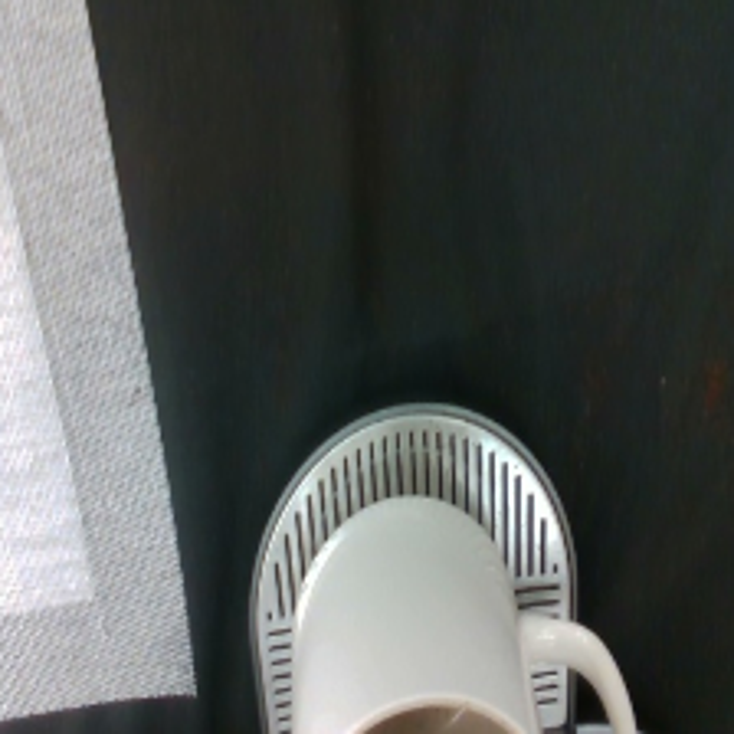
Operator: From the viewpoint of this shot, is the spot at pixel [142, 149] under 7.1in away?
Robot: No
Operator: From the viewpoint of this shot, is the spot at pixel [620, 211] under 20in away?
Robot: Yes
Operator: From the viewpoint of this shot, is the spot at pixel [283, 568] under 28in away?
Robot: Yes
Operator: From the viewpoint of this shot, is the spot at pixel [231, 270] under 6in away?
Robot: No
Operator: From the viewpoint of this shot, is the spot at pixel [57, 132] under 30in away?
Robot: Yes
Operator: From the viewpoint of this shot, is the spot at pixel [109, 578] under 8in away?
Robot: No
